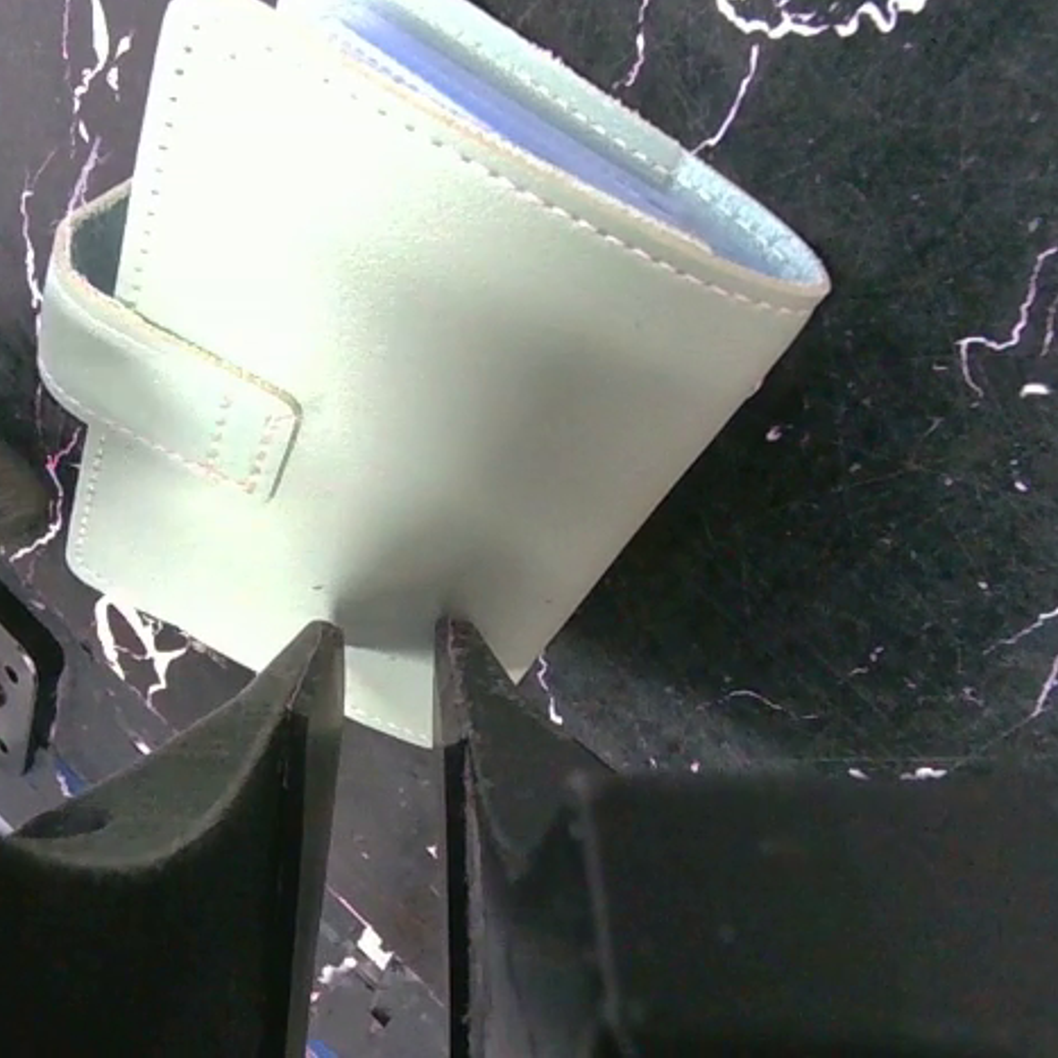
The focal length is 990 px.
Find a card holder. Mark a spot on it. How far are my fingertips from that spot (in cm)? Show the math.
Where the fingertips would meet: pixel (382, 641), depth ~ 14.9 cm
Card holder: pixel (408, 350), depth ~ 11.5 cm
Forward = object depth - fingertip depth = 11.5 - 14.9 = -3.4 cm
Right of the fingertips ~ 0.5 cm
Down from the fingertips ~ -3.8 cm
Straight-line distance = sqrt(forward**2 + right**2 + down**2) = sqrt((-3.4)**2 + 0.5**2 + (-3.8)**2) = 5.1 cm
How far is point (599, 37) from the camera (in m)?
0.118
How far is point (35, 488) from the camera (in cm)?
10.7
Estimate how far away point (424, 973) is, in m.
0.228
